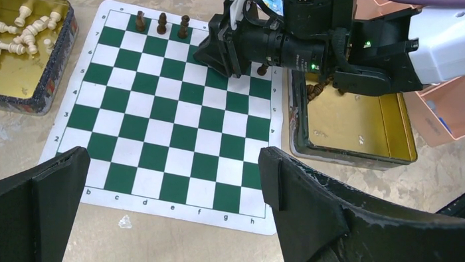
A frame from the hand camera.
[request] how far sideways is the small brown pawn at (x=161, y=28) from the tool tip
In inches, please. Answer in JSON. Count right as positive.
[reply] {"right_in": -1.7}
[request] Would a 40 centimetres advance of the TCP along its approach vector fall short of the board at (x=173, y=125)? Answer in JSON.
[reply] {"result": false}
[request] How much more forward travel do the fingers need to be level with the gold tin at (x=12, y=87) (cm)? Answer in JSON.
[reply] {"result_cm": 21.3}
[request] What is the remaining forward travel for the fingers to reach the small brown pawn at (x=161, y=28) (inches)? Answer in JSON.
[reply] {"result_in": 13.3}
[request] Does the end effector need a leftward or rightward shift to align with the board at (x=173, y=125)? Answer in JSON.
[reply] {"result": "left"}
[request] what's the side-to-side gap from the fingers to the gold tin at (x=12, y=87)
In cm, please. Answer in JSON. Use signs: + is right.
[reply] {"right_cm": -25.0}
